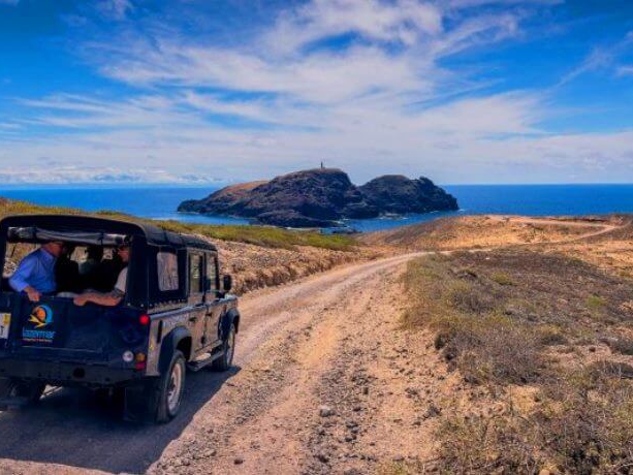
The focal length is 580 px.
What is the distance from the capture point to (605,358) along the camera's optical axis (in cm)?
1063

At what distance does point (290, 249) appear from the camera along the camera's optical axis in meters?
40.4

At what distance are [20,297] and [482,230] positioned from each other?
72.5 metres

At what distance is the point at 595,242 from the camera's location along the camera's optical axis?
213 ft

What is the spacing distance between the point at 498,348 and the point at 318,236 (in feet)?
156

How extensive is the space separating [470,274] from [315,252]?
593 inches

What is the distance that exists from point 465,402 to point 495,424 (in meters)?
1.90

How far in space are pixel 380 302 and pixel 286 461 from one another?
576 inches

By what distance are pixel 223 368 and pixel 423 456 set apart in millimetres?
5219

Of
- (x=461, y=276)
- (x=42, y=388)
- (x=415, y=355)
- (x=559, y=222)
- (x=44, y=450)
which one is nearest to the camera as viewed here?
(x=44, y=450)

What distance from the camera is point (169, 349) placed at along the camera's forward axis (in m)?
7.95

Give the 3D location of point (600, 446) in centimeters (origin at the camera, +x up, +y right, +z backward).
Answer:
(-216, 294, -605)

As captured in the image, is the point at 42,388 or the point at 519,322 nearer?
the point at 42,388

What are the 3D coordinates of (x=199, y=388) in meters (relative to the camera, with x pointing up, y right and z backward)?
(-2.64, -2.03, -10.05)

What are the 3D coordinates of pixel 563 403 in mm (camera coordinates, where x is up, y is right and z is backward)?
(-2069, 3079, -7286)

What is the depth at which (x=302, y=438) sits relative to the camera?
26.0 ft

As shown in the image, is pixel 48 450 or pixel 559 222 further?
pixel 559 222

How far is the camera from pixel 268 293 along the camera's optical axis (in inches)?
948

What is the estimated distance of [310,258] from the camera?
122 feet

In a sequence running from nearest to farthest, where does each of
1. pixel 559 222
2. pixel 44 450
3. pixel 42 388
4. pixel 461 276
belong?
pixel 44 450
pixel 42 388
pixel 461 276
pixel 559 222

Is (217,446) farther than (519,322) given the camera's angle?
No

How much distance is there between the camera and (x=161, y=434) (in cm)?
773

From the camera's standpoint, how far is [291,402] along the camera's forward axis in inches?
378
